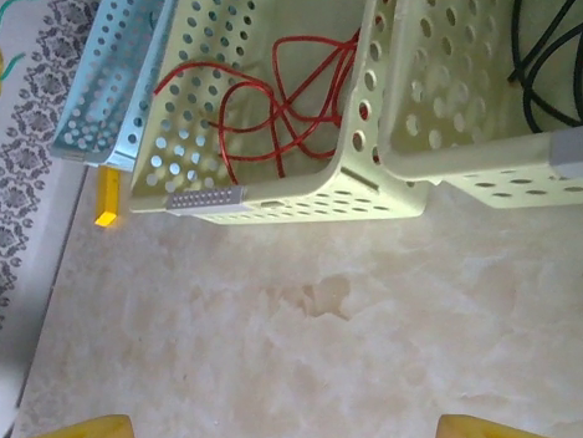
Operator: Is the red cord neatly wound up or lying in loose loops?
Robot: The red cord is lying in loose, tangled loops.
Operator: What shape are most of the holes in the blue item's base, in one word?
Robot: Round
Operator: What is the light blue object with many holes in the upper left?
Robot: It is a plastic basket.
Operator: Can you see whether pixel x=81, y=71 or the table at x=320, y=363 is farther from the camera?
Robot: pixel x=81, y=71
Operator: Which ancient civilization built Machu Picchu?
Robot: Machu Picchu was built by the Inca.
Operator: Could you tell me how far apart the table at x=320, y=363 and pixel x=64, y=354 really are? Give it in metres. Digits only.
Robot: 0.420
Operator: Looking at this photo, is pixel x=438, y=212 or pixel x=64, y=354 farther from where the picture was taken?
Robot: pixel x=64, y=354
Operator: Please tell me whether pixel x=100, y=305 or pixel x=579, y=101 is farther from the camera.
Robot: pixel x=100, y=305
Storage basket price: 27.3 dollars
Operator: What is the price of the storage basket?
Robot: 27.3 dollars
